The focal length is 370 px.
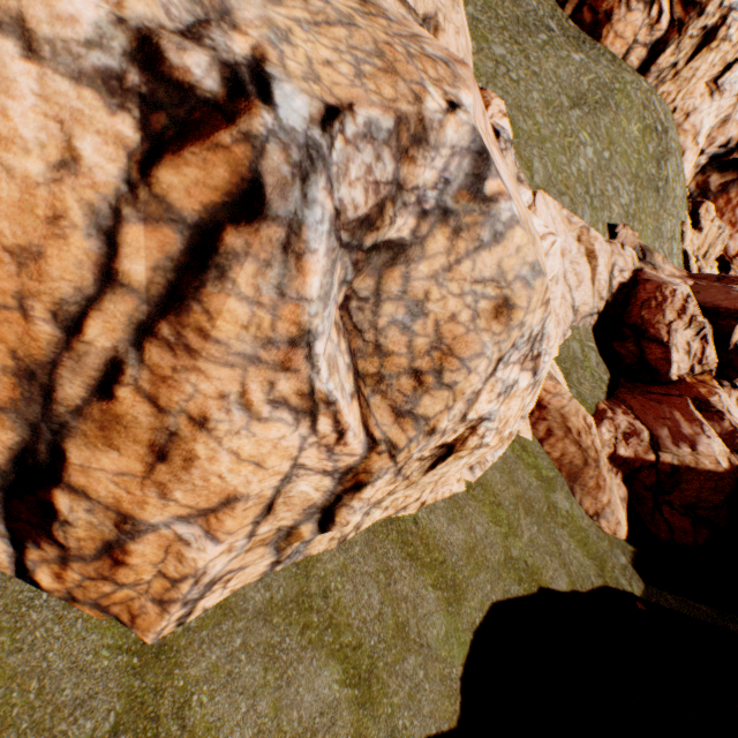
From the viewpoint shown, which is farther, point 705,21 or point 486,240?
point 705,21

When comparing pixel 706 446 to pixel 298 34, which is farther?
pixel 706 446

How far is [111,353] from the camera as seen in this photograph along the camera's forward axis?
173 inches

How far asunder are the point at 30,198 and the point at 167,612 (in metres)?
6.34

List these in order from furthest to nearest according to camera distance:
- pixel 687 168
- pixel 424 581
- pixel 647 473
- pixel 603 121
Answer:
pixel 687 168
pixel 603 121
pixel 647 473
pixel 424 581

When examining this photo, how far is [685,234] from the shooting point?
123ft

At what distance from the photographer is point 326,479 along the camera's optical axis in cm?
607

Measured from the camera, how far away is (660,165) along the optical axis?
32406mm

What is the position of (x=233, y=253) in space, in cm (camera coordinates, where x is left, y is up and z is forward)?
(146, 125, 396)

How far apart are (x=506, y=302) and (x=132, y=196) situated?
17.3ft

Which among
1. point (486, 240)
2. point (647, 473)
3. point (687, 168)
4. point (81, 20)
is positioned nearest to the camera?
point (81, 20)

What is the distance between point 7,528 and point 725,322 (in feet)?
98.9

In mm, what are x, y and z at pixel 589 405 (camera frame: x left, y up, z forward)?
(-10697, -1760, 17875)

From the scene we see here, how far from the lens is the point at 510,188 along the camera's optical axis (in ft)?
21.2

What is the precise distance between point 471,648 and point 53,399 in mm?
10395

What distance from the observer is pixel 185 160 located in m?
3.77

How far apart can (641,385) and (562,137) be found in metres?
16.1

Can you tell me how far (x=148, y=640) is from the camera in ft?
21.1

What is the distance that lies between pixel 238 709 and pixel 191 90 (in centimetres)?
928

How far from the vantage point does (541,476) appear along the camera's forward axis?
13586mm

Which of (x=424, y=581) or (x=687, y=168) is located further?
(x=687, y=168)

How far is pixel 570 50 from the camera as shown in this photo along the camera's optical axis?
1113 inches

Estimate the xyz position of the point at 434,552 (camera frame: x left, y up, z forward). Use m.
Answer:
(-1.75, -4.93, 9.89)
